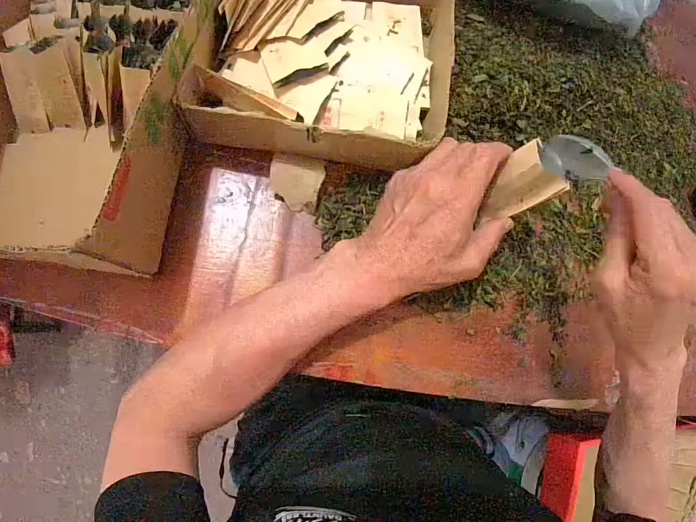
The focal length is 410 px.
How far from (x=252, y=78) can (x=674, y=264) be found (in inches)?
14.10

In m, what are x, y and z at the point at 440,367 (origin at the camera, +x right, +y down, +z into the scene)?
(0.083, 0.096, 0.355)

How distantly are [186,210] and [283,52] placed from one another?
6.54 inches

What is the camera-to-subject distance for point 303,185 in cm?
35.1

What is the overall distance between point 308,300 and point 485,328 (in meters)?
0.18

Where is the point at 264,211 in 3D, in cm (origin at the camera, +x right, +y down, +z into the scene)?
(-7.6, -4.5, 36.2)

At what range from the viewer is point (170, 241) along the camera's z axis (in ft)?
1.14

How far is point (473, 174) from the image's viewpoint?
281 mm

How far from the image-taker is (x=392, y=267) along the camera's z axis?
296mm

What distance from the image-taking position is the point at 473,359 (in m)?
0.36

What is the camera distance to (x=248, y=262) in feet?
1.16

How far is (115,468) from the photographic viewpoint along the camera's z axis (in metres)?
0.23

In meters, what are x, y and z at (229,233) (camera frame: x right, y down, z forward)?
(-0.106, -0.025, 0.353)

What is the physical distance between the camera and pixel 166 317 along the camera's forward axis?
1.090 ft

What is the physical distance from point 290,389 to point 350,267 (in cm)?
21.0

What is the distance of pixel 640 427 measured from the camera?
0.23 m
